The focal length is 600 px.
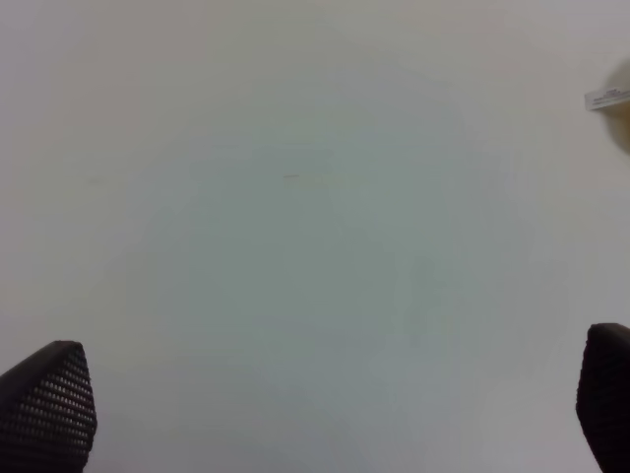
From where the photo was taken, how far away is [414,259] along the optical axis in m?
0.421

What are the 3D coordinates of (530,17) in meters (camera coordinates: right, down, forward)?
(0.197, -0.205, 0.563)

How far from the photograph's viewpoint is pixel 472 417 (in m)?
0.364

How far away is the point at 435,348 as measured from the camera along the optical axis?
386mm

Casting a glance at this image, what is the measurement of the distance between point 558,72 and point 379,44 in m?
0.157

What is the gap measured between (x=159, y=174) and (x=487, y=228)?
245 millimetres

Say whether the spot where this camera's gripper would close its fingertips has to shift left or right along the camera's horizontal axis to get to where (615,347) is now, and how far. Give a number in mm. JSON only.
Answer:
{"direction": "right", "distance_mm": 49}

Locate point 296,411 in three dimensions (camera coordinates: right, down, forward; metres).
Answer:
(-0.013, 0.104, 0.360)

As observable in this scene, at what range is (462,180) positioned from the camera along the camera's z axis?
0.459 meters

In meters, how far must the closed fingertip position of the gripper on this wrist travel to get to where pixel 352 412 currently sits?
0.254

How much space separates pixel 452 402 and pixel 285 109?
263mm

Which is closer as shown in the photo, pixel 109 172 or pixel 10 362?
pixel 10 362

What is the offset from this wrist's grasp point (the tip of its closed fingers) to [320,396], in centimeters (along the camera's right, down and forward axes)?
(-0.2, 6.9, 24.6)

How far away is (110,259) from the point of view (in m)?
0.412

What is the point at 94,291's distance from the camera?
0.398 m

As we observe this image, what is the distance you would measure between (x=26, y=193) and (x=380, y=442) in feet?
0.994

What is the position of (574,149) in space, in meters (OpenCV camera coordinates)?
(0.203, -0.070, 0.481)

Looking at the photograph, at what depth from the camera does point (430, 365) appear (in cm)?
38.0

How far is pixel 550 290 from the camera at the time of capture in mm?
412

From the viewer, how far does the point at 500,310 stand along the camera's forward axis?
0.403 m

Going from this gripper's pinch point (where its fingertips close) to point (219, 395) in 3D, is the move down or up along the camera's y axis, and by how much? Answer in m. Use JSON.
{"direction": "down", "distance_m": 0.067}

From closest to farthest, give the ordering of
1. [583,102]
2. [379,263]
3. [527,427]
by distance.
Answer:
[527,427], [379,263], [583,102]

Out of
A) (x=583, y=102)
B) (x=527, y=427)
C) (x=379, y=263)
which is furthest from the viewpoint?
(x=583, y=102)

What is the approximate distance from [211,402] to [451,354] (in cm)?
15.3

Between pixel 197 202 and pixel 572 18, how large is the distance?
39.1 centimetres

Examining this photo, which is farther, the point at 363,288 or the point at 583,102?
the point at 583,102

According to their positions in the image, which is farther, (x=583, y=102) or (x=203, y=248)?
(x=583, y=102)
